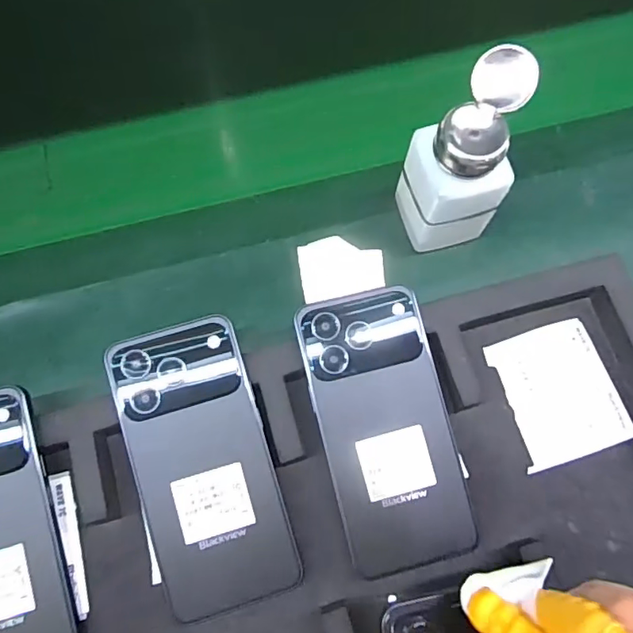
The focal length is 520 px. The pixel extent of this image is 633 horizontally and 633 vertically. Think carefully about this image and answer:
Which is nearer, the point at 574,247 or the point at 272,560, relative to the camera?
the point at 272,560

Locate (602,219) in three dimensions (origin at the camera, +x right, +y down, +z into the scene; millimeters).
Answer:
(213, -72, 383)

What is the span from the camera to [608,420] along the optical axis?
0.322 m

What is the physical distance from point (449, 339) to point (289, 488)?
134 mm

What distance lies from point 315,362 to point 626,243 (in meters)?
0.252

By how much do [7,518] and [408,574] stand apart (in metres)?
0.225

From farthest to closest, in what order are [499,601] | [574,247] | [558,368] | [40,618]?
[574,247]
[558,368]
[40,618]
[499,601]

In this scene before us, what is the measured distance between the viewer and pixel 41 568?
28.3 centimetres

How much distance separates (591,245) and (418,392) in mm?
186

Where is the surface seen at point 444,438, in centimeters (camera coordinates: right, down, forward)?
(7.6, 7.3, 30.3)

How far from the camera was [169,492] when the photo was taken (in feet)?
0.955

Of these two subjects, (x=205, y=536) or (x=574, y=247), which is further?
(x=574, y=247)

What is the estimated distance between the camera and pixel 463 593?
23.0cm

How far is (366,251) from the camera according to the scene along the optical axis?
374 mm

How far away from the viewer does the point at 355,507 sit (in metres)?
0.293

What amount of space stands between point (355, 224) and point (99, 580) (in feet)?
0.926

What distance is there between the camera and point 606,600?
0.633 ft

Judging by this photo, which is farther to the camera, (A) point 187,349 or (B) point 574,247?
(B) point 574,247

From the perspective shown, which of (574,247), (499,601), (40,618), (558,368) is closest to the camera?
(499,601)

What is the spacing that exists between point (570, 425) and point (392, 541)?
5.30 inches

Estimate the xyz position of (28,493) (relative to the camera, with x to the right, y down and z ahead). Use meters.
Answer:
(-0.158, 0.098, 0.287)

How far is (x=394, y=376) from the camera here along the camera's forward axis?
30.7 centimetres

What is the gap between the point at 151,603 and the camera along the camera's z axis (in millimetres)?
291
